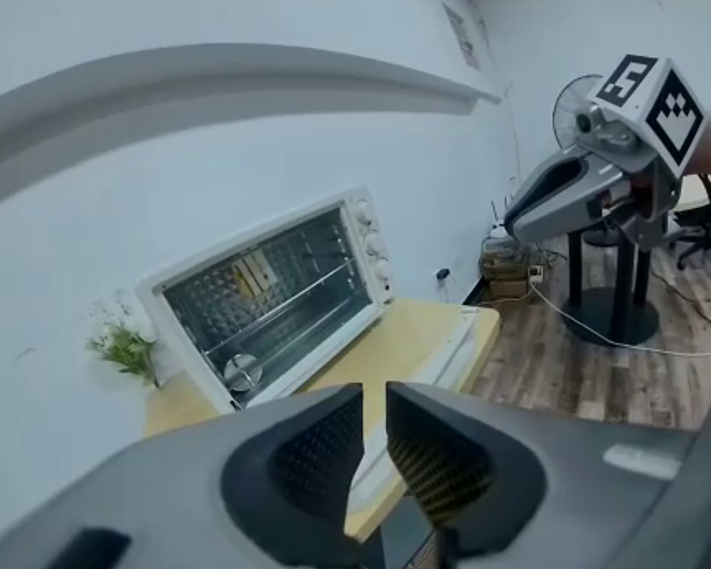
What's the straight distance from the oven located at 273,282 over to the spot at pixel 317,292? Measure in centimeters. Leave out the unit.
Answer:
17.7
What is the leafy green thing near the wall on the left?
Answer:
A plant
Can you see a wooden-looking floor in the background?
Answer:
Yes, on the right
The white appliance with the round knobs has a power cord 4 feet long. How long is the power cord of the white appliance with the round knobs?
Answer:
Its power cord is 4 feet long.
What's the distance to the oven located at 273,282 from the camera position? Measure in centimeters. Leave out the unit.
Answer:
49.8
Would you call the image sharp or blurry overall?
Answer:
Blurry
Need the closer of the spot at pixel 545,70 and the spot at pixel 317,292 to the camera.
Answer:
spot at pixel 317,292
